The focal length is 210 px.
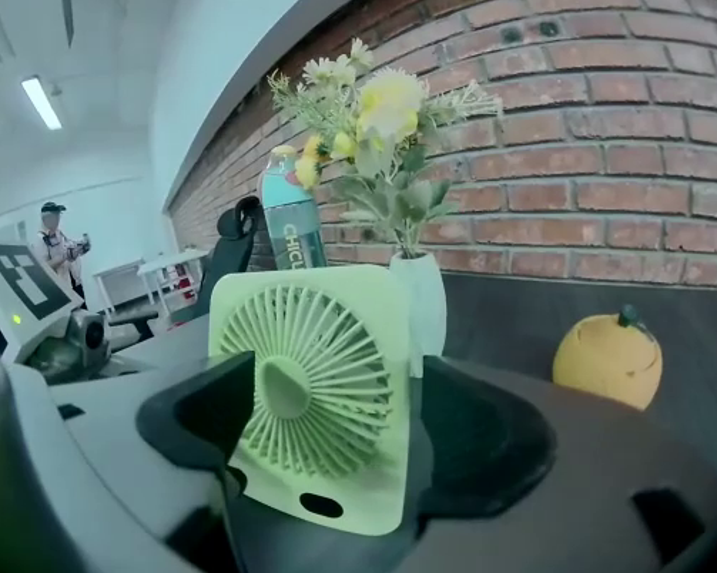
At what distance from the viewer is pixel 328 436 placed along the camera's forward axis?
0.314 feet

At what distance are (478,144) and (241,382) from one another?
17.95 inches

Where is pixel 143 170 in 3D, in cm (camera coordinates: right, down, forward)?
(-365.0, -185.4, 227.1)

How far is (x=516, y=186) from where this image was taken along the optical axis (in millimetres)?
307

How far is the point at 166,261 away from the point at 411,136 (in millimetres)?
1955

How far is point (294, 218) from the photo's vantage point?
25.7cm

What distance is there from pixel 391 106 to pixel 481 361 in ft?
0.868

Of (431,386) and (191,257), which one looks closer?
(431,386)

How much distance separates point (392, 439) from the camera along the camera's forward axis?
90 mm

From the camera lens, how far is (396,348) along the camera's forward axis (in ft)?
0.305

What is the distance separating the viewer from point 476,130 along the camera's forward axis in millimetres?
301

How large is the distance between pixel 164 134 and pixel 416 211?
2.516 meters

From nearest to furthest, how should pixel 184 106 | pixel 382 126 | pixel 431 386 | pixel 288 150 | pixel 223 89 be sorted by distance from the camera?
pixel 431 386 < pixel 382 126 < pixel 288 150 < pixel 223 89 < pixel 184 106

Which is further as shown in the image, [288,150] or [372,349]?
[288,150]

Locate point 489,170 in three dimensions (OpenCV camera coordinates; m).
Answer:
(0.240, -0.198, 0.322)

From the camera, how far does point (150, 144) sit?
7.038ft

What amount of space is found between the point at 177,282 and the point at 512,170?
79.67 inches

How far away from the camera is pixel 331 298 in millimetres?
99

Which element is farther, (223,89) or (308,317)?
(223,89)

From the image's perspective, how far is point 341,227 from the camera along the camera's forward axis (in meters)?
0.583

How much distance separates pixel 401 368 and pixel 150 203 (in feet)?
14.791

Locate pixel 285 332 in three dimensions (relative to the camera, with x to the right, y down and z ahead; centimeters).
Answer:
(-3.5, 2.3, 10.1)

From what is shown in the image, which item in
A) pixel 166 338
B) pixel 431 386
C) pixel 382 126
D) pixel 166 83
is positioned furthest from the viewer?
pixel 166 83
